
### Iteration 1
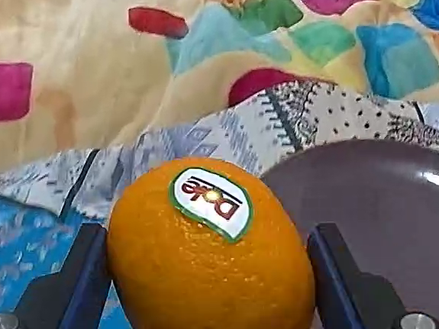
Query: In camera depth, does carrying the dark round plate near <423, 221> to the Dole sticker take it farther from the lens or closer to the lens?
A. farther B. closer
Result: B.
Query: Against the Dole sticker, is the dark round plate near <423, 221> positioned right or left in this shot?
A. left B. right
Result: B.

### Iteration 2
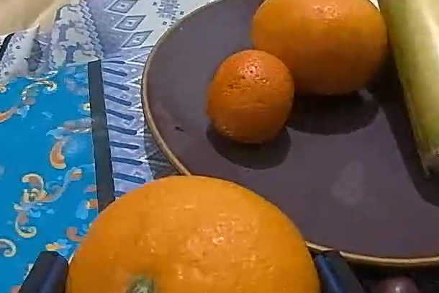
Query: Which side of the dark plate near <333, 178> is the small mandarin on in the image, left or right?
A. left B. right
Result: A.

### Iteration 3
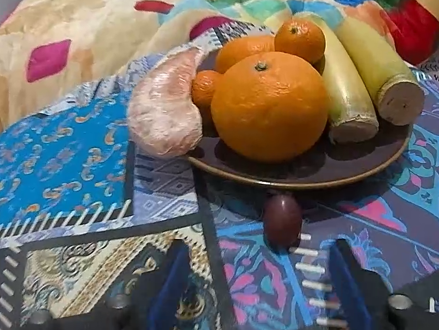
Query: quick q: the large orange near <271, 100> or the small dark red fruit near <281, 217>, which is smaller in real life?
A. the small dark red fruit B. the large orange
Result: A.
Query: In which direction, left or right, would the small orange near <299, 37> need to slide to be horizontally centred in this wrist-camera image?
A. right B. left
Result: B.
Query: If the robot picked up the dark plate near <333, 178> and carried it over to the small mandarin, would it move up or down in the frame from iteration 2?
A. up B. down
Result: A.
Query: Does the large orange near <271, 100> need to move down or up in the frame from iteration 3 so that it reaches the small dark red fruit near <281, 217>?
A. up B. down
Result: B.
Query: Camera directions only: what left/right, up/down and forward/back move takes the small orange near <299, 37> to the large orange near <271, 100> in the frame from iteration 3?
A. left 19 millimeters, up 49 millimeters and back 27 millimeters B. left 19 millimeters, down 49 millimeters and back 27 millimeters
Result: B.
